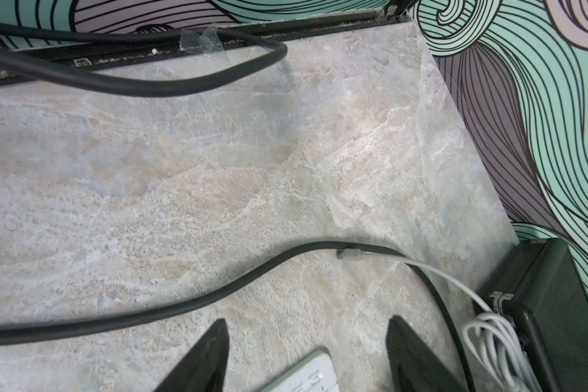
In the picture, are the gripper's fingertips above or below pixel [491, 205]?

below

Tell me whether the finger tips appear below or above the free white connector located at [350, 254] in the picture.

below

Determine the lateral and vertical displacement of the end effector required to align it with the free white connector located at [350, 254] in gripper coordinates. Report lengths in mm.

43 right / 83 down

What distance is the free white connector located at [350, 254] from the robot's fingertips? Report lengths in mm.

161

